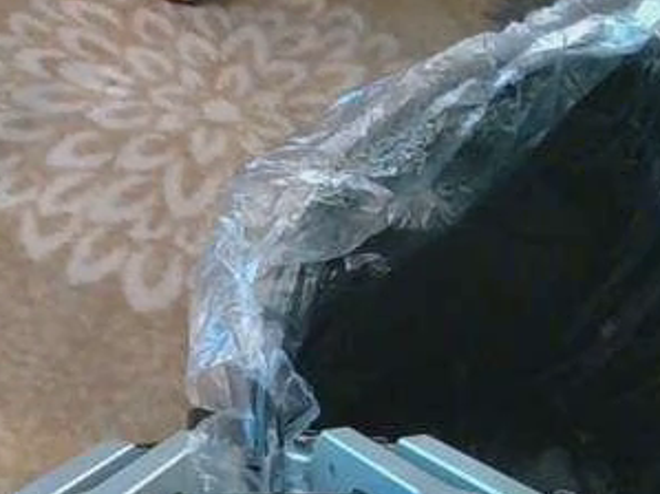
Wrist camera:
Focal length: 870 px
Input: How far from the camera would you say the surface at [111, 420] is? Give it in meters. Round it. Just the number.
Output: 0.53
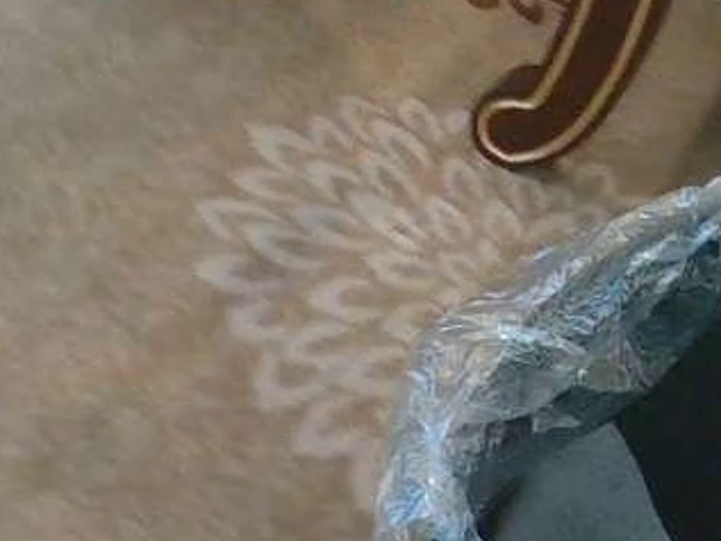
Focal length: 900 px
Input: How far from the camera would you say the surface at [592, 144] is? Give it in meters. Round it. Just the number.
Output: 0.86
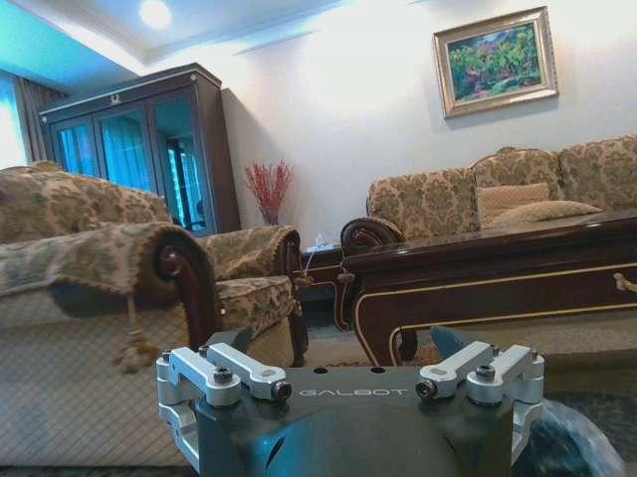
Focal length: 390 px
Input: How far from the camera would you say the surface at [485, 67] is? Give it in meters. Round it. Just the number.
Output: 2.95
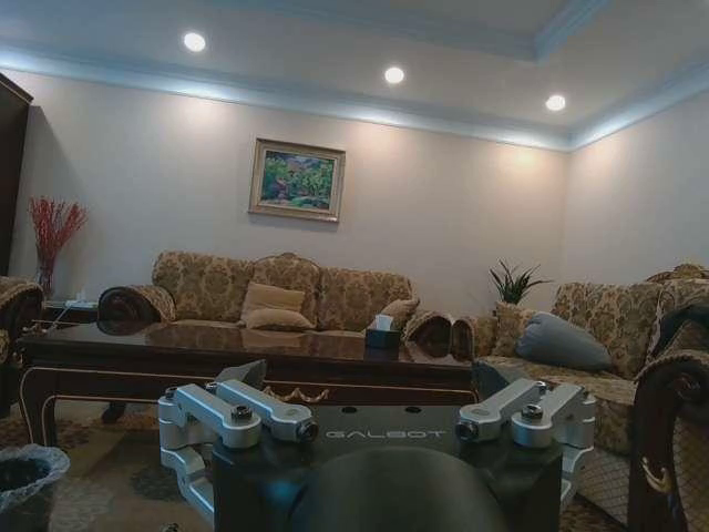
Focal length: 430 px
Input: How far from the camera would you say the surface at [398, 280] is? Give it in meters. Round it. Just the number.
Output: 3.64
